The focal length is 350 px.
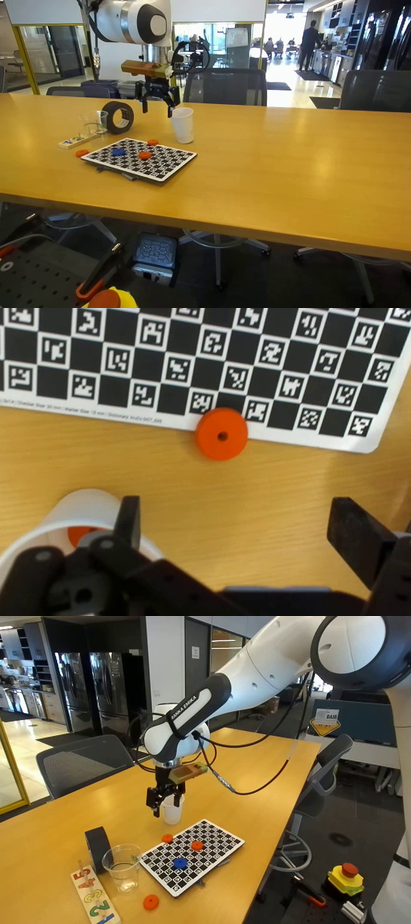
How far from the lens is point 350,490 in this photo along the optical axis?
298mm

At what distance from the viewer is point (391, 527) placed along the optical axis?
317mm

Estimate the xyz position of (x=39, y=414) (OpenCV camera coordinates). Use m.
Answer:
(-0.114, -0.033, 0.234)

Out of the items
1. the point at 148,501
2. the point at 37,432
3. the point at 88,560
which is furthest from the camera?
the point at 148,501

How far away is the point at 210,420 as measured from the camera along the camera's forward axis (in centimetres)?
24.0

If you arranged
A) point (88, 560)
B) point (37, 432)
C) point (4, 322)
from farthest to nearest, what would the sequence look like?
point (37, 432), point (4, 322), point (88, 560)

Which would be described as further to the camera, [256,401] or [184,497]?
[184,497]

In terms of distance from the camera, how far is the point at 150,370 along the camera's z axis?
23.0 cm

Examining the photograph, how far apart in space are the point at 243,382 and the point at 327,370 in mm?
59

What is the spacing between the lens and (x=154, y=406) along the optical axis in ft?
0.786

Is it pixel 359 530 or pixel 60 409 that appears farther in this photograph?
pixel 60 409

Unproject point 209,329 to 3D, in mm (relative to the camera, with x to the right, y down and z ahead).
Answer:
(3, -85, 227)

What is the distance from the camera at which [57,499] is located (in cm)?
25.6

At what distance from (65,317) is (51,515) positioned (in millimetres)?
121

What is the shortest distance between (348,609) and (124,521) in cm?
7.6

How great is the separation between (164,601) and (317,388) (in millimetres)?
211

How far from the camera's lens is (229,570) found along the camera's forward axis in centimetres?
30.3

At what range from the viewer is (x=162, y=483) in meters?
0.267

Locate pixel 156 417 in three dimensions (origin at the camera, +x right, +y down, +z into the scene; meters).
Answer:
(-0.034, -0.031, 0.243)

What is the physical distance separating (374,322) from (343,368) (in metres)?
0.033

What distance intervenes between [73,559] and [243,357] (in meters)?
0.176

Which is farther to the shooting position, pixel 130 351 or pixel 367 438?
pixel 367 438

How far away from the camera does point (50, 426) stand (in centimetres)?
23.8
